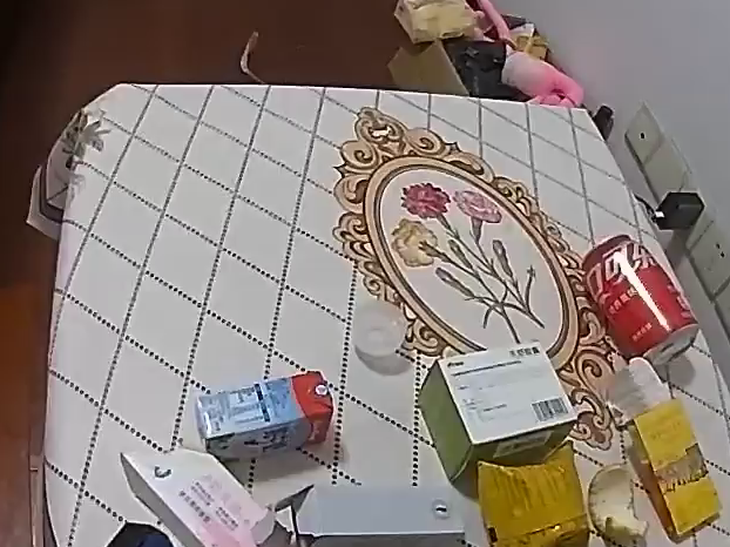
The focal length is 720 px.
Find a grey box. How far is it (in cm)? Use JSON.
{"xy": [382, 518], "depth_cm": 42.1}
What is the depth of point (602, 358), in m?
0.615
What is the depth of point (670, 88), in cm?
109.0
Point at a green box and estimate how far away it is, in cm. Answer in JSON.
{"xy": [498, 420], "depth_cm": 47.6}
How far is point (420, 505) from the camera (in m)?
0.443
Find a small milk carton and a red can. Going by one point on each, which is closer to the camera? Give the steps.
Small milk carton: at (269, 414), depth ≈ 43.8 cm
Red can: at (636, 298), depth ≈ 59.5 cm
Depths: 43.8 < 59.5
Answer: small milk carton
